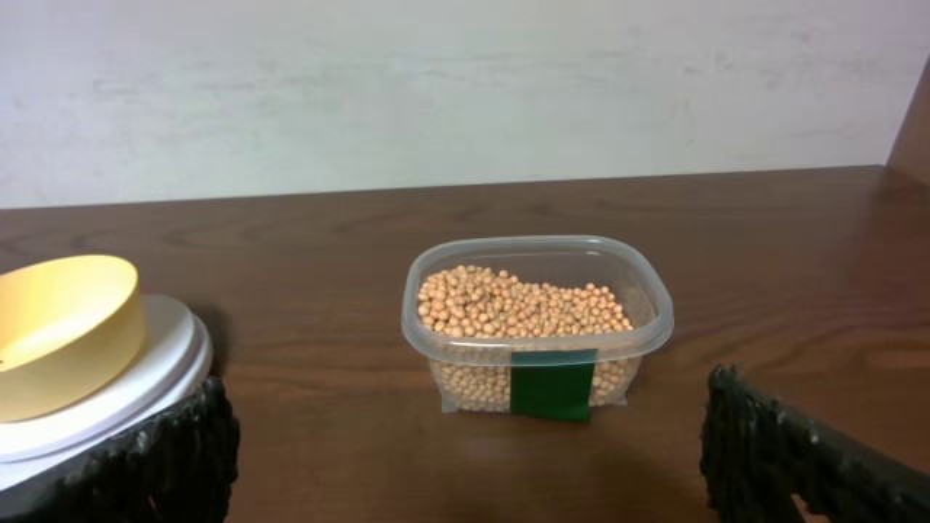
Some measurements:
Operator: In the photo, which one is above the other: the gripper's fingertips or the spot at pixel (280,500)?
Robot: The gripper's fingertips
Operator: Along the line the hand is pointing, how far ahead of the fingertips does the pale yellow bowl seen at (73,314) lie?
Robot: 20.3 cm
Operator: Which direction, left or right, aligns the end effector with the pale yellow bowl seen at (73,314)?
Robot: Left
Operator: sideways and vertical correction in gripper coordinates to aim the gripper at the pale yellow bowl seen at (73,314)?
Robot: 26.8 cm left and 9.7 cm down
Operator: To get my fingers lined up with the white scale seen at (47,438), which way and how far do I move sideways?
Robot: 23.2 cm left
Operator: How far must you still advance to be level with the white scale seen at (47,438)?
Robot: 12.3 cm
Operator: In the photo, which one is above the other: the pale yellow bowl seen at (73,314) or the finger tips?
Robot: The pale yellow bowl seen at (73,314)
